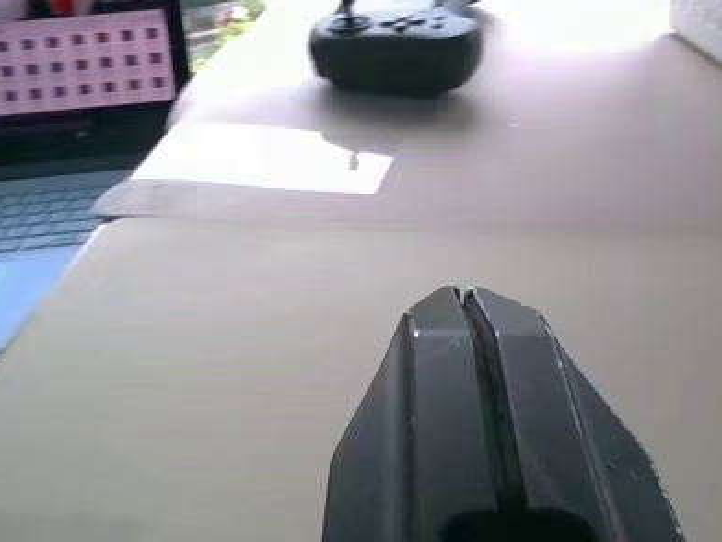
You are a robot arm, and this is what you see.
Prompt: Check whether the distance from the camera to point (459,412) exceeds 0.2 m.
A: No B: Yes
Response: A

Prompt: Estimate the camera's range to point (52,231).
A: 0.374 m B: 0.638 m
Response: B

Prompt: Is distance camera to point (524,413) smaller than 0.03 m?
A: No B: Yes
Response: A

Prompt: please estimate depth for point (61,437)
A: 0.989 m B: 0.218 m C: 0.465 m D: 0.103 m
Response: B

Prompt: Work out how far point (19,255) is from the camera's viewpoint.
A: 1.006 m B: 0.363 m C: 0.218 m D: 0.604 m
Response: D

